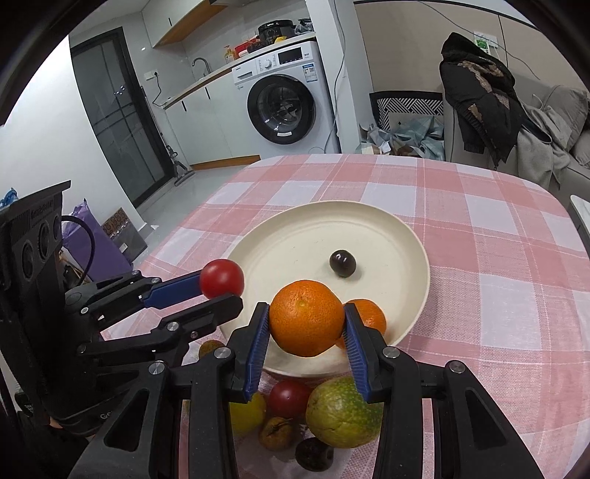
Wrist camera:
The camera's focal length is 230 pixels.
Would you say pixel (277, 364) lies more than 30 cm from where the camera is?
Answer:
No
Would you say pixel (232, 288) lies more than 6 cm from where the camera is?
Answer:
Yes
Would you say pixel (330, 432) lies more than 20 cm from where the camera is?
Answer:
No
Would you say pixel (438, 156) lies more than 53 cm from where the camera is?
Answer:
Yes
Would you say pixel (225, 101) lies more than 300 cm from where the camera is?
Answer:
No
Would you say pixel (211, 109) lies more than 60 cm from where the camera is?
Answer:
Yes
